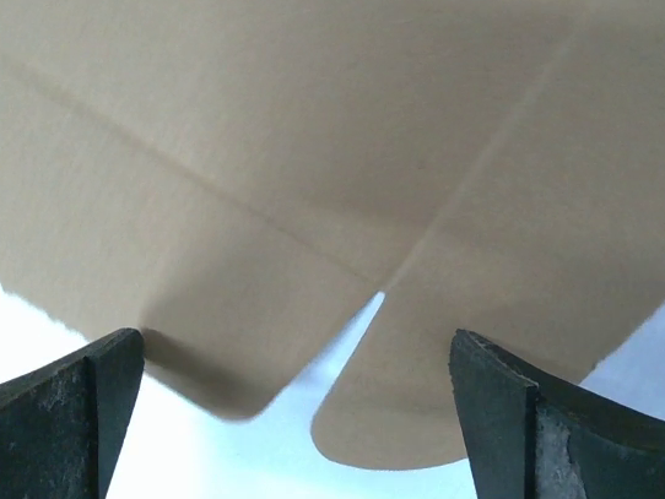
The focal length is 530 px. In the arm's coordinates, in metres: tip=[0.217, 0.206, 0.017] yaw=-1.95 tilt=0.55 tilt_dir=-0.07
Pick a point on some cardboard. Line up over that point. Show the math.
Cardboard: pixel (209, 158)
Going straight down, the gripper lands at: (300, 331)
Error right in the picture ≈ -0.024 m
Error up in the picture ≈ 0.050 m
Picture right, in the arm's axes = (cos(yaw), sin(yaw)) = (cos(-1.95), sin(-1.95)) = (-0.370, -0.929)
Picture up, in the arm's axes = (-sin(yaw), cos(yaw)) = (0.929, -0.370)
Move = error right * picture right + error up * picture up = -0.024 * (-0.370, -0.929) + 0.050 * (0.929, -0.370) = (0.055, 0.004) m
New position = tip + move = (0.217, 0.206) + (0.055, 0.004) = (0.272, 0.210) m
Length of the move = sqrt(0.055^2 + 0.004^2) = 0.055 m
Lined up before the move (within 0.02 m)? 0.055 >= 0.02, so no
